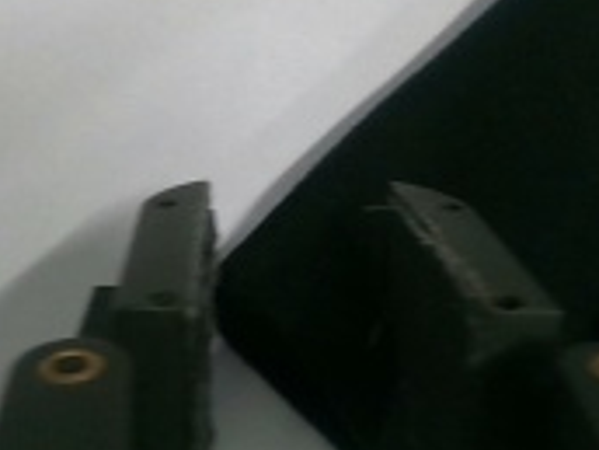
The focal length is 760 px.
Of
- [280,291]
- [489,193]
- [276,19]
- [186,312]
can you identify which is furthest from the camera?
[276,19]

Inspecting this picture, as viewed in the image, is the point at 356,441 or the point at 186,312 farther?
the point at 356,441

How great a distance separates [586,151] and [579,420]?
0.078 metres

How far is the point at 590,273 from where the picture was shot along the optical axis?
0.116m

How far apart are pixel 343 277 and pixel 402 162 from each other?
0.025 m

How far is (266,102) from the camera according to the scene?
0.134 meters

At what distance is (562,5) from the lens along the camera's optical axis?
0.156 meters

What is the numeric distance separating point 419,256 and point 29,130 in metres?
0.066

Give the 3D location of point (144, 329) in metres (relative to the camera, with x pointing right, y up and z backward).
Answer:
(-0.015, -0.010, -0.072)

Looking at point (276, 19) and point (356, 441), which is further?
point (276, 19)

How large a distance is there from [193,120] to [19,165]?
1.18 inches

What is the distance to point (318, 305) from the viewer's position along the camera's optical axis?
97 millimetres

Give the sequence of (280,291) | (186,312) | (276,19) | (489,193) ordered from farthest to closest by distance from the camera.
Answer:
(276,19) → (489,193) → (280,291) → (186,312)

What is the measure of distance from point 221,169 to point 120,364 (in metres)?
0.062

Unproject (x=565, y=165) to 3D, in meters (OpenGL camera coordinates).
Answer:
(0.043, 0.010, -0.128)

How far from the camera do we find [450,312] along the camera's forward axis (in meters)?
0.078

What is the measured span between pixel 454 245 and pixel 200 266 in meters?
0.028

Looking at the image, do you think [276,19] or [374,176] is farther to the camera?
[276,19]

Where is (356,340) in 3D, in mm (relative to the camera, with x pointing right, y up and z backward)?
(7, -14, -97)

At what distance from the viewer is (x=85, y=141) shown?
0.119 metres

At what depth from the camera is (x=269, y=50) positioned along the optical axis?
0.458ft

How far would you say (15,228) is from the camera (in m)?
0.109

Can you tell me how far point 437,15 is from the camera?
0.158m
